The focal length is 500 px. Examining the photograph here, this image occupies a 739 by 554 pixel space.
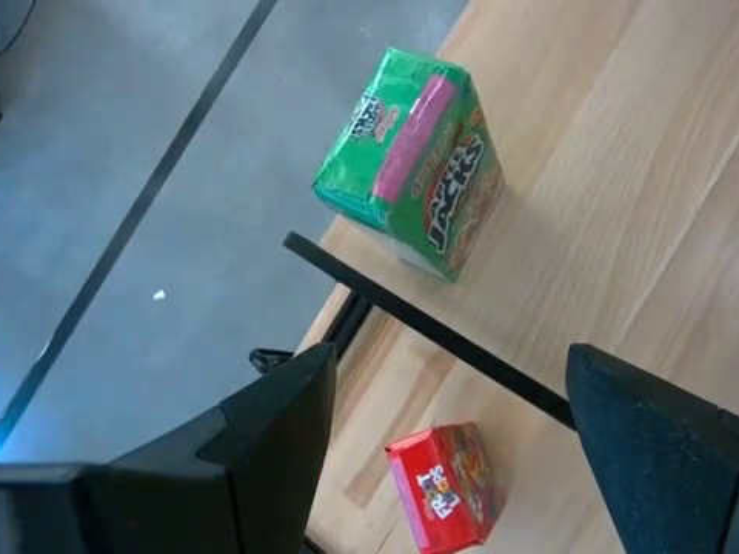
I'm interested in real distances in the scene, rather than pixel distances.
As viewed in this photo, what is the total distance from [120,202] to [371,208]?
1.92 m

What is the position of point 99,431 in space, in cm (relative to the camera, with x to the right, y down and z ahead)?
(-88.3, 50.9, 170.4)

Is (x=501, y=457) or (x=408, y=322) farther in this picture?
(x=501, y=457)

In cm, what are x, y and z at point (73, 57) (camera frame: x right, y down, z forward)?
(-120.8, -89.9, 214.4)

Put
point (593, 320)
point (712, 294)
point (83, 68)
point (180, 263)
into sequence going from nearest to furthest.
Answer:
point (593, 320), point (712, 294), point (180, 263), point (83, 68)

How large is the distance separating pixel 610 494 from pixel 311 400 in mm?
55

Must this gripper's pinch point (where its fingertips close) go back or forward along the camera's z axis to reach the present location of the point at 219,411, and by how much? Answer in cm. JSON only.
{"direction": "back", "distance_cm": 3.4}

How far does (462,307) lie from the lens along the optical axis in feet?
0.97

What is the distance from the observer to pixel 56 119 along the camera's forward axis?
6.899 feet

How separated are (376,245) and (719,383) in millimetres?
285

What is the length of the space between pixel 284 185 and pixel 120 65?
97.2 cm

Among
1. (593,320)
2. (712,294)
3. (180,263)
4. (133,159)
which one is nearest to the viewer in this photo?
(593,320)

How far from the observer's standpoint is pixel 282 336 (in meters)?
1.51

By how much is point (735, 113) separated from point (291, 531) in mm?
313

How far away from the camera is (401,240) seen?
0.22 meters

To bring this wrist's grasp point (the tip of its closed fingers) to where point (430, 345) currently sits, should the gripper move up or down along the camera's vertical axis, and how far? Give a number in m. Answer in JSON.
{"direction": "down", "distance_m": 0.042}

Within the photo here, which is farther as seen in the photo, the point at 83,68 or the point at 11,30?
the point at 11,30

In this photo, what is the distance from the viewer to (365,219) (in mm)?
208

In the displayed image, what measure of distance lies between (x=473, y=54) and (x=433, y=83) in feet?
0.52

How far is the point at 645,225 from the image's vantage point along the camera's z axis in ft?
0.88

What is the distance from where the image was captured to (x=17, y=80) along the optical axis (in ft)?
7.35

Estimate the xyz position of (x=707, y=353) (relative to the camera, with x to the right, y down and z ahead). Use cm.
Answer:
(26.4, 6.0, 36.5)

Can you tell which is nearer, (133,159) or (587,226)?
(587,226)

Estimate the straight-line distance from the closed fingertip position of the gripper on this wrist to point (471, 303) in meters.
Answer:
0.19

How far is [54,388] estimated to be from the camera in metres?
1.82

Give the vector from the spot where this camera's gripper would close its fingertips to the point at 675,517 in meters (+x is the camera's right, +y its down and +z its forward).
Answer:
(0.023, 0.014, -0.042)

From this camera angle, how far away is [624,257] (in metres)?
0.27
